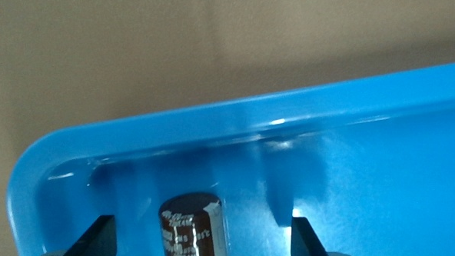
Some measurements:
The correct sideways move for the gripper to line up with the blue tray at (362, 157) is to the right.
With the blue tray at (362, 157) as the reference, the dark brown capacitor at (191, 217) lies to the left in the picture.
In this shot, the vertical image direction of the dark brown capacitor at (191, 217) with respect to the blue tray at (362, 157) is down.
